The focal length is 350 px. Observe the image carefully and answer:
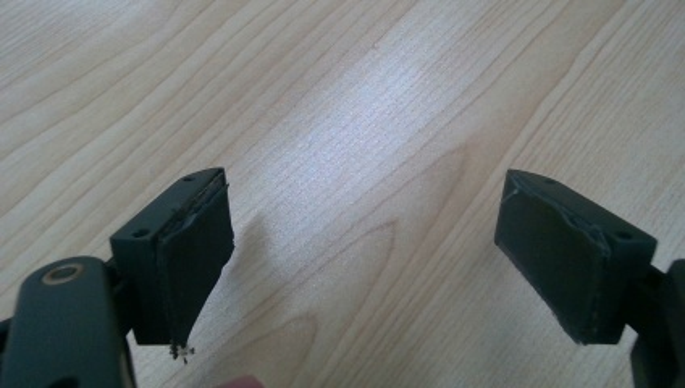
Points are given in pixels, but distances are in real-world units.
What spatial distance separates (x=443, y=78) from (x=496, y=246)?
0.221 ft

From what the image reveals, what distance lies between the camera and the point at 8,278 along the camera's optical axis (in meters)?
0.111

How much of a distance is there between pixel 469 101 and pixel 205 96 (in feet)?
0.331

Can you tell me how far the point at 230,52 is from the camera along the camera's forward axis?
5.48 inches

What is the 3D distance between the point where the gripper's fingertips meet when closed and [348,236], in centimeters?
1.6

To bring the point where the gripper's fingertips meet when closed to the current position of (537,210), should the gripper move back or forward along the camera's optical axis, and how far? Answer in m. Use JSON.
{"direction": "back", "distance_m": 0.028}

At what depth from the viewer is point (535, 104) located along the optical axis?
0.444 ft

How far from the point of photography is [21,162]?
0.404 feet

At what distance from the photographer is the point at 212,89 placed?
13.4 centimetres

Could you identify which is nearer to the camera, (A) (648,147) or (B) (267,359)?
(B) (267,359)

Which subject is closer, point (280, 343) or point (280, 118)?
point (280, 343)

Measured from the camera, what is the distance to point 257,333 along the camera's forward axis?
0.355ft

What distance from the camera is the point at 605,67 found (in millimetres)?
141

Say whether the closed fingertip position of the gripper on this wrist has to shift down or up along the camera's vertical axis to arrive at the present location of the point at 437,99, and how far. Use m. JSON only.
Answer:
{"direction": "up", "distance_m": 0.038}

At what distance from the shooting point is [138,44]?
139mm

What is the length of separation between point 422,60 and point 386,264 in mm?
82

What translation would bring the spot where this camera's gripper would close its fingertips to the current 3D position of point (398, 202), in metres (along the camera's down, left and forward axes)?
(0.001, -0.009, 0.010)

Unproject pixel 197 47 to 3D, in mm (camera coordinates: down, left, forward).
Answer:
(-59, 58, 140)

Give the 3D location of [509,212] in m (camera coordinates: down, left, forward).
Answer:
(0.005, -0.045, 0.094)

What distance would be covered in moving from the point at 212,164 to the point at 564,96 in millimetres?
137

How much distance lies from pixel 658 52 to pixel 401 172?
122 mm

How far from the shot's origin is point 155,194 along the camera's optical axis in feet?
0.396

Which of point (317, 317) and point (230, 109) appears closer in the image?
point (317, 317)

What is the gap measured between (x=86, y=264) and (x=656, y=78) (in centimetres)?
20.0

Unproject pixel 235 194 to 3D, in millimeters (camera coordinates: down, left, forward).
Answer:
(0, 37, 122)
